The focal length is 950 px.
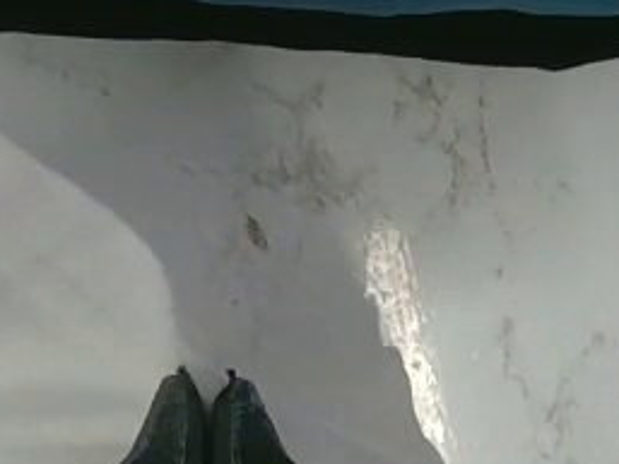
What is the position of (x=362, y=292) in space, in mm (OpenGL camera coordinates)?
(18, -21, -325)

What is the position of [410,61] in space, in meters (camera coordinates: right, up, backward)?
(0.032, 0.056, -0.315)

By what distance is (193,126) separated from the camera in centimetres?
31.5

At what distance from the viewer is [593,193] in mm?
323

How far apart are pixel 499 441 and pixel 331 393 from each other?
0.202 feet

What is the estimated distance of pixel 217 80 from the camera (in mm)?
314

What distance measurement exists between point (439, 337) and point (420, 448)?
4.0cm

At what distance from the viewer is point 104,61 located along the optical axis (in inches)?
12.26

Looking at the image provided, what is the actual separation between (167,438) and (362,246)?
8.39 inches

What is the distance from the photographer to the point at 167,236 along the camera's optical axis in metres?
0.320

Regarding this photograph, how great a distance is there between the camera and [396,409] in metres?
0.331

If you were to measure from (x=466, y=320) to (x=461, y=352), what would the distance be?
11 mm

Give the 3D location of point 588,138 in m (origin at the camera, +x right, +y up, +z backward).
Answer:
(0.091, 0.031, -0.320)

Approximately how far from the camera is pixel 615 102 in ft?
1.047

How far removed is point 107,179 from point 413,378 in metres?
0.126

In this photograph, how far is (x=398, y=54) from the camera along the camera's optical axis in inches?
12.00

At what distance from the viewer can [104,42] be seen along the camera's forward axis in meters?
0.311
